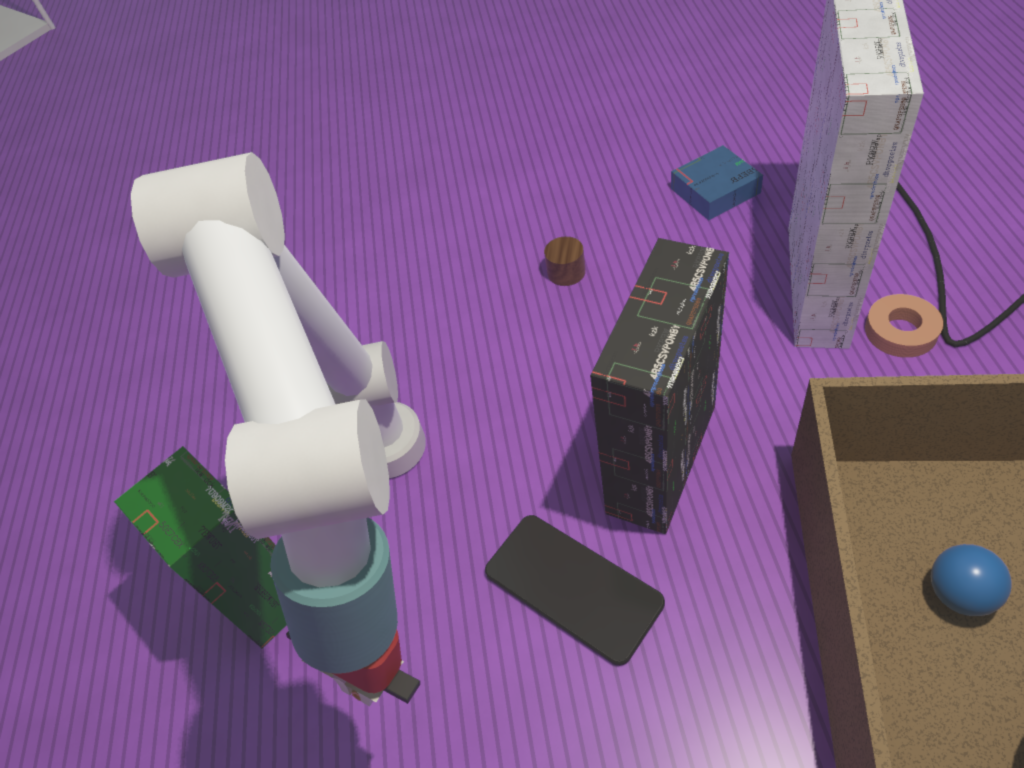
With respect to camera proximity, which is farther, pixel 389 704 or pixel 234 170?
pixel 389 704

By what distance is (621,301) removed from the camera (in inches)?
35.98

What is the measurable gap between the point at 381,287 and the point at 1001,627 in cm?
71.7

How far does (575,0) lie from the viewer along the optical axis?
1.330 m

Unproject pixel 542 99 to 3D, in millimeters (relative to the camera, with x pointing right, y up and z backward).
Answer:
(44, 414, -1174)

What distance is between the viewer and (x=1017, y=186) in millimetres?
933

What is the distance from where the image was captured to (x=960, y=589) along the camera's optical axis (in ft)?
2.035

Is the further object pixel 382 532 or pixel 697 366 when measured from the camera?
pixel 697 366

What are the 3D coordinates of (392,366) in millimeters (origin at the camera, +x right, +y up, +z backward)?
(-113, 16, -761)

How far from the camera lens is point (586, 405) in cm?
83.4

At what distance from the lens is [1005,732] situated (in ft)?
1.959

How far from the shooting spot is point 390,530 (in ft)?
2.554

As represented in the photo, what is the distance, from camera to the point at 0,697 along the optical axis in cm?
73.2

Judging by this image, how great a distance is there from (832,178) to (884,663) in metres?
0.393

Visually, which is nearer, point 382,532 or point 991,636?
point 382,532

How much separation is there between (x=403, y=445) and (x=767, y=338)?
0.396 m

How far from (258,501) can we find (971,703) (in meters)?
0.556
